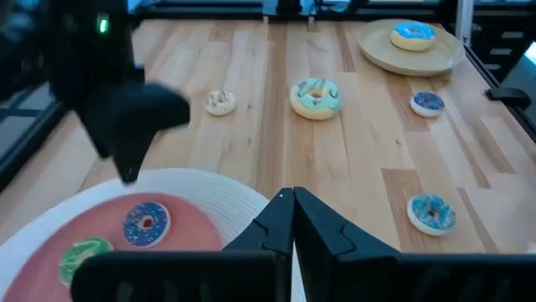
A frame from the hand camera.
Tell me the distance from the camera to the blue-iced donut at (430,213).
A: 30.1 cm B: 59.8 cm C: 15.1 cm
-> A
The tiny pale donut at (315,93) width?
A: 73.1 cm B: 34.9 cm C: 16.6 cm D: 7.9 cm
-> D
Which is nearer to the camera, would you say: the tiny blue donut at (146,226) or the tiny pale donut at (315,93)?
A: the tiny pale donut B: the tiny blue donut
-> B
is the blue-iced donut at (430,213) thinner than 10 cm across
A: Yes B: No
-> A
